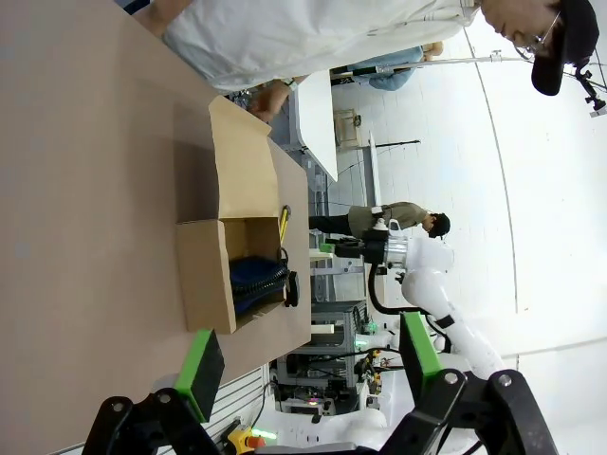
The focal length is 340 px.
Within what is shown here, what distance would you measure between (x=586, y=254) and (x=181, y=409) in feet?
16.35

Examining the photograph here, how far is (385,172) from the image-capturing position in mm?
4594

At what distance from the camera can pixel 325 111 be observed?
1596 millimetres

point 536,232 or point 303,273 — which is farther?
point 536,232

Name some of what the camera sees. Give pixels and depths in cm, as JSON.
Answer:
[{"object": "box", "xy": [205, 279], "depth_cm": 51.7}]

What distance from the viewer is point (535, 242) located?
3732 mm

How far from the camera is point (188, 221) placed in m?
0.56

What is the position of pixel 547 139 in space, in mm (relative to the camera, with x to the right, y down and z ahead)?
(3303, -1260, 3712)

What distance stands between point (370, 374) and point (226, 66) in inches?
108.00

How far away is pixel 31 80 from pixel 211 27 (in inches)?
14.55

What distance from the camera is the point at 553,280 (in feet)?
11.74

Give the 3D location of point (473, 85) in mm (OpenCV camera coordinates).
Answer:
(2420, -2095, 4177)

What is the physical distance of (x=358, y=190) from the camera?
4698mm

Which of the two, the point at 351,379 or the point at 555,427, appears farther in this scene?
the point at 555,427

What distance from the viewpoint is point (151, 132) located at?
47.8cm

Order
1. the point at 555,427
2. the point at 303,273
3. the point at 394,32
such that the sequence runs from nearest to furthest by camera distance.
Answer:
the point at 394,32 < the point at 303,273 < the point at 555,427

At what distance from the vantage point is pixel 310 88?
1.37 m

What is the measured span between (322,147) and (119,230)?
119.2cm
